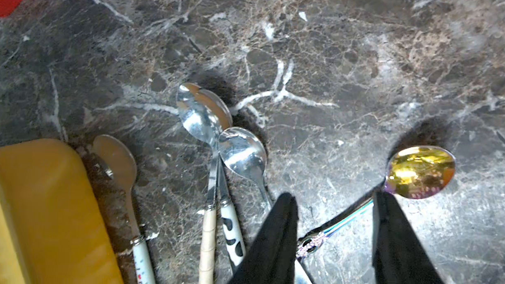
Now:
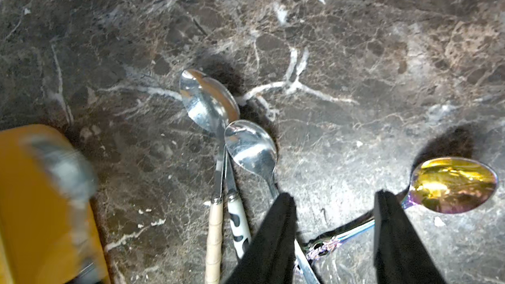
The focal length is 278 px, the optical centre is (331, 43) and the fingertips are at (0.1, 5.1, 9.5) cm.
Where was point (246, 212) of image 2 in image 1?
[238, 217]
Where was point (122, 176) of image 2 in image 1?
[116, 193]
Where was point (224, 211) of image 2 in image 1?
[217, 217]
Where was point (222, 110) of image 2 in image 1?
[215, 118]
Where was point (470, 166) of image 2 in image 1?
[434, 152]
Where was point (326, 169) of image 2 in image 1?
[312, 169]
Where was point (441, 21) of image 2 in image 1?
[404, 31]
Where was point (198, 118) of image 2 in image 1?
[193, 129]
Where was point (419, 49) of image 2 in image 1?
[388, 56]
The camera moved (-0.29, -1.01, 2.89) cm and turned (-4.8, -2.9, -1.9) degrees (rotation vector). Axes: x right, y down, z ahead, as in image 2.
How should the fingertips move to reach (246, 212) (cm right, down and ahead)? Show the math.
Match in image 1: (238, 217)
Lens distortion: small
Without the rotation = (238, 217) rotated by (4.8, 2.9, 1.9) degrees = (252, 181)
Shift in y = 181 - 212 = -31 px
Pixels from centre = 181 - 43 = 138 px
Depth = (focal length * move down - pixels from centre * move ahead) / shift = (278 * (-1.01) - 138 * 2.89) / (-31) = (-280.78 - 398.82) / (-31) = -679.6 / (-31) = 21.9 cm
Right of the camera ~ -6.7 cm
Down from the camera ~ 12.4 cm
Offset = (right, down, depth) - fingertips = (-6.7, 12.4, 21.9) - (0.1, 5.1, 9.5) = (-6.8, 7.3, 12.4) cm
If I closed now, would that point be between the fingertips? no
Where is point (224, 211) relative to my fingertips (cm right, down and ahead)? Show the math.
Match in image 1: (217, 217)
Lens distortion: small
Without the rotation = (217, 217) rotated by (4.8, 2.9, 1.9) degrees = (233, 180)
Shift in y = 180 - 211 = -31 px
Pixels from centre = 180 - 43 = 137 px
Depth = (focal length * move down - pixels from centre * move ahead) / shift = (278 * (-1.01) - 137 * 2.89) / (-31) = (-280.78 - 395.93) / (-31) = -676.71 / (-31) = 21.8 cm
Right of the camera ~ -8.4 cm
Down from the camera ~ 12.3 cm
Offset = (right, down, depth) - fingertips = (-8.4, 12.3, 21.8) - (0.1, 5.1, 9.5) = (-8.5, 7.2, 12.3) cm
If I closed now, would that point be between the fingertips? no
